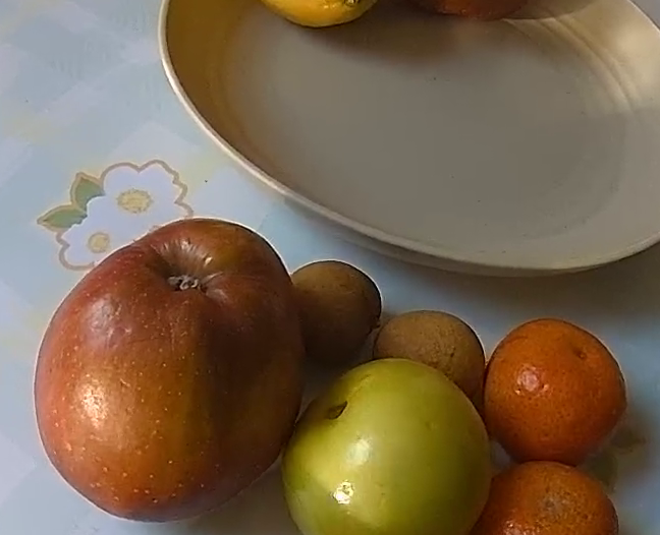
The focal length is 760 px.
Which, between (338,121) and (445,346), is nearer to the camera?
(445,346)

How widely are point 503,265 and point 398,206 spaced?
41 millimetres

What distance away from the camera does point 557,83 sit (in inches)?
10.42

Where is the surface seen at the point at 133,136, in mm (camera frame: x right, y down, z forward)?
(-59, -41, 226)

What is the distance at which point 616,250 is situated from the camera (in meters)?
0.20

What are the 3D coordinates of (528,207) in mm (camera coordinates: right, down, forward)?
(59, -19, 227)

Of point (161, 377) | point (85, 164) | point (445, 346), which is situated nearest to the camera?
point (161, 377)

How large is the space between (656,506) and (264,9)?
0.670 ft

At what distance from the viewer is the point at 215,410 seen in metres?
0.14

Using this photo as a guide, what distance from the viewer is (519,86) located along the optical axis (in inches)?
10.26

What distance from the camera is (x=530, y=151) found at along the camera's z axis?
0.24 meters

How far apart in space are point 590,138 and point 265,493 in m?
0.16

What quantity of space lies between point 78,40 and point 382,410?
0.592ft

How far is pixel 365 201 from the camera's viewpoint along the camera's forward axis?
0.717 feet

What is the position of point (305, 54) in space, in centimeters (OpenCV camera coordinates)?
(-0.8, -7.3, 25.4)

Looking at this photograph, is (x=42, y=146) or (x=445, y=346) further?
(x=42, y=146)

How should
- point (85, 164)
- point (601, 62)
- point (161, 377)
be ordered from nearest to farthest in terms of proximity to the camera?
point (161, 377) → point (85, 164) → point (601, 62)

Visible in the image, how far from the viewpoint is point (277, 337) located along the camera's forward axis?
0.15 m

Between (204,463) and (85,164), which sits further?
(85,164)

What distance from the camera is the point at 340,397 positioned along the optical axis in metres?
0.15

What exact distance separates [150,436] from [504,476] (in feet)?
0.26

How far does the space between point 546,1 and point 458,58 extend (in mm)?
57

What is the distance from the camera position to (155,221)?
0.686 ft
